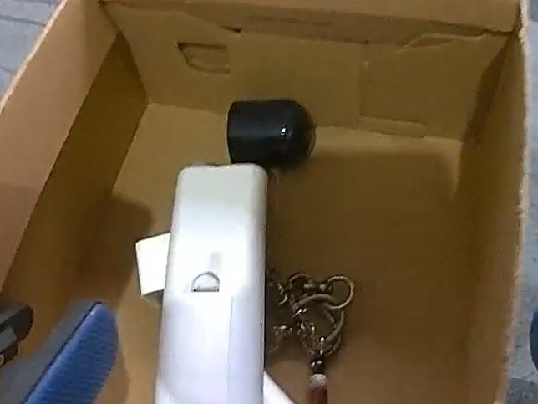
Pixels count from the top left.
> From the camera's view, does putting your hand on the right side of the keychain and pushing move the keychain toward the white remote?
yes
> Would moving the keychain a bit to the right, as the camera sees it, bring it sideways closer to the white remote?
no
